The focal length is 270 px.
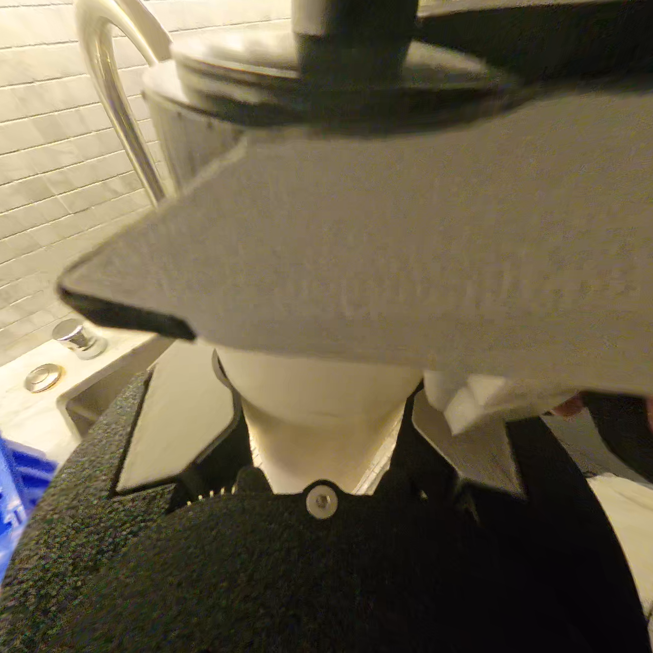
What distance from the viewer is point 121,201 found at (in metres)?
0.44

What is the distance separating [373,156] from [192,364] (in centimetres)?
8.2

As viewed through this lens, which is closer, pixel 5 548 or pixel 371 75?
pixel 371 75

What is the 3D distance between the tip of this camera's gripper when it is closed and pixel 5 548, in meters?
0.33

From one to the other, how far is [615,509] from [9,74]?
32.24 inches

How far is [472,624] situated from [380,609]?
0.01m

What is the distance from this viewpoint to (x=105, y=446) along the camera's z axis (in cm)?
6.5

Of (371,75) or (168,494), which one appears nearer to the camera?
(371,75)

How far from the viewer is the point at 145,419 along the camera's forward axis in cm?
7.2

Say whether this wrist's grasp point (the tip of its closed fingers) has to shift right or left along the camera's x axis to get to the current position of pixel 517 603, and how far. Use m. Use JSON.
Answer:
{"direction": "right", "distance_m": 0.028}

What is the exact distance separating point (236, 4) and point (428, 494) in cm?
65.2

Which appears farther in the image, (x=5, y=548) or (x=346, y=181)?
(x=5, y=548)

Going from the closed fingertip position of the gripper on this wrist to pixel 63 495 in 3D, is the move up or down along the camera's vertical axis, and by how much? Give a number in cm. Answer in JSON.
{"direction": "down", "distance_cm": 4.9}

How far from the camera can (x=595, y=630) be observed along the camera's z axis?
41mm

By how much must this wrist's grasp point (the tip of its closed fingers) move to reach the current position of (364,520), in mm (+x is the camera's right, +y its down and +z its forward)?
(7, 49, -103)

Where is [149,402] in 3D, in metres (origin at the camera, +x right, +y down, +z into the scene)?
(-0.049, 0.021, 0.076)

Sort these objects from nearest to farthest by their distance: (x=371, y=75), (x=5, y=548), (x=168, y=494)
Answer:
(x=371, y=75) < (x=168, y=494) < (x=5, y=548)

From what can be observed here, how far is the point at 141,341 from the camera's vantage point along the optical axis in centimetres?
46.8

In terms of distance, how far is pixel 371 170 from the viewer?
3.4 centimetres

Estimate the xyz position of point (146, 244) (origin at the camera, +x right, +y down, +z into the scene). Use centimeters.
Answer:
(-2.4, -1.1, 3.7)

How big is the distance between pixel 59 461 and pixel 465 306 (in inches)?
20.16

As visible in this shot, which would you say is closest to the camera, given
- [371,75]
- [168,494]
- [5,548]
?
[371,75]

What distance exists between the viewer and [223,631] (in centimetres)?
3.8

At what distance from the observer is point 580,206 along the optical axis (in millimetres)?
29

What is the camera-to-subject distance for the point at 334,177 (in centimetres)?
3.4

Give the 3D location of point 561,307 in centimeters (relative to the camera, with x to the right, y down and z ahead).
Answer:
(2.7, -0.2, 3.1)
